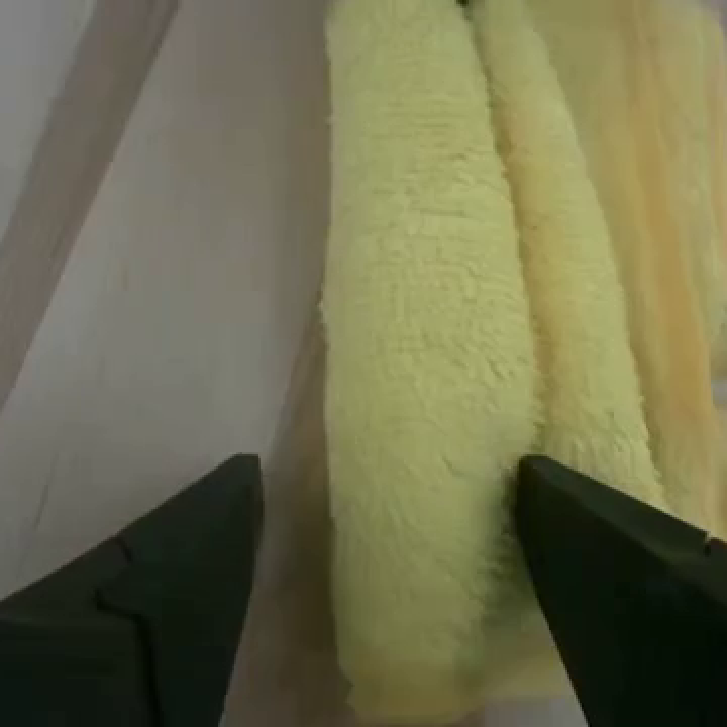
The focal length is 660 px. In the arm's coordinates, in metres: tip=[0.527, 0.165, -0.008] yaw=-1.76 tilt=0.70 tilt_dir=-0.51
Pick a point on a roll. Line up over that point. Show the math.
Roll: at (425, 344)
Going straight down, the gripper lands at: (389, 477)
Gap right in the image ≈ 0.002 m
Gap up in the image ≈ 0.019 m
Image right, in the arm's axes = (cos(yaw), sin(yaw)) = (cos(-1.76), sin(-1.76)) = (-0.188, -0.982)
Image up, in the arm's axes = (-sin(yaw), cos(yaw)) = (0.982, -0.188)
Move = gap right × image right + gap up × image up = 0.002 × (-0.188, -0.982) + 0.019 × (0.982, -0.188) = (0.018, -0.006) m
New position = tip + move = (0.527, 0.165) + (0.018, -0.006) = (0.545, 0.159) m
Distance to move = √(0.018² + (-0.006)²) = 0.019 m
Lined up before the move (within 0.02 m)? 0.019 < 0.02, so yes
